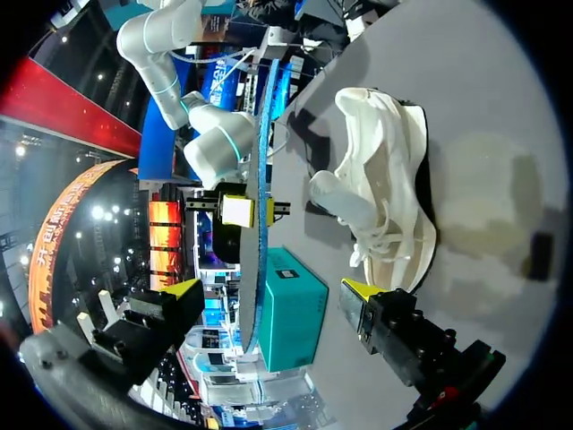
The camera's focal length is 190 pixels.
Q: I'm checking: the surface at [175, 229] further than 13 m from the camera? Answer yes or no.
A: No.
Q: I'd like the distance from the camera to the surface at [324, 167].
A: 0.47 m or so.
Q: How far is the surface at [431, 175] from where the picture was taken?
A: Depth: 0.19 m.
